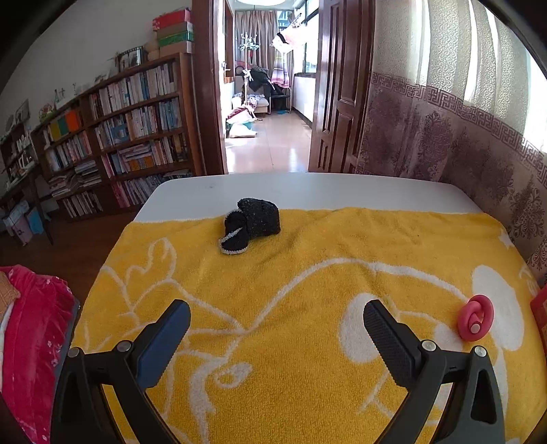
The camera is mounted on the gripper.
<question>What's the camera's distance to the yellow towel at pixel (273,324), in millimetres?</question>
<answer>About 176 mm.</answer>
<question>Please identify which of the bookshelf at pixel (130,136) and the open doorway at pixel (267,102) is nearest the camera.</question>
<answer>The bookshelf.</answer>
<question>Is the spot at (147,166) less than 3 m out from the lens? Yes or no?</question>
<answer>Yes.</answer>
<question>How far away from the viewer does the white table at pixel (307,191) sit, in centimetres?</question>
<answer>About 35.1 cm.</answer>
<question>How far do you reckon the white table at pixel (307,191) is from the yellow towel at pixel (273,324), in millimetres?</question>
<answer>About 243 mm.</answer>
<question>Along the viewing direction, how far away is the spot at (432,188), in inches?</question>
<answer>About 15.5 in.</answer>
